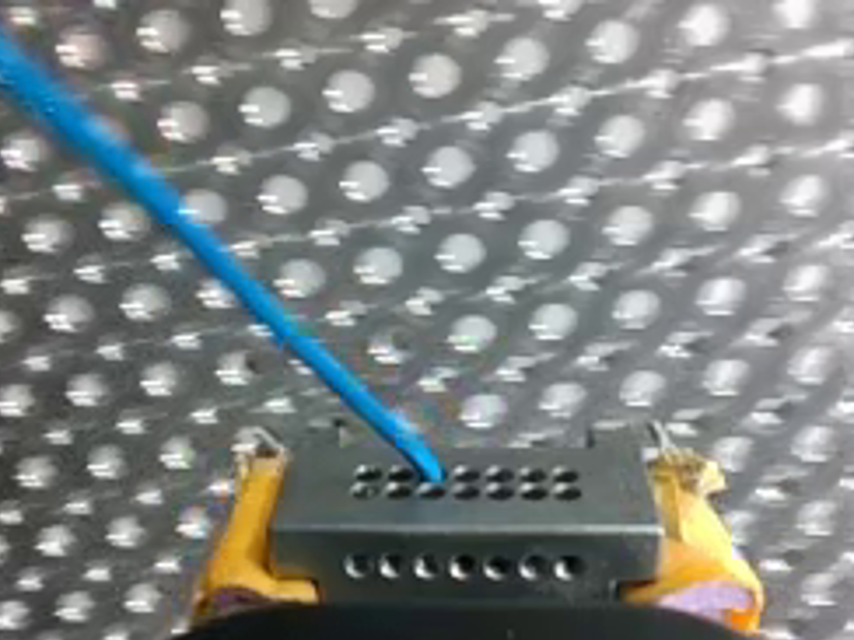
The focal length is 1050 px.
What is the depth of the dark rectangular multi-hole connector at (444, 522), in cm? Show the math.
True size: about 4.3 cm
Opposite edges: (270, 529), (655, 515)
Size in pixels = sqrt((655 - 270)^2 + (529 - 515)^2) = 385 px
Depth = focal length * true size / size in pixels = 1050 * 4.3 / 385 = 11.7 cm
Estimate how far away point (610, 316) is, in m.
0.254
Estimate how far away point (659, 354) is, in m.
0.257
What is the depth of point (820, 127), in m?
0.236
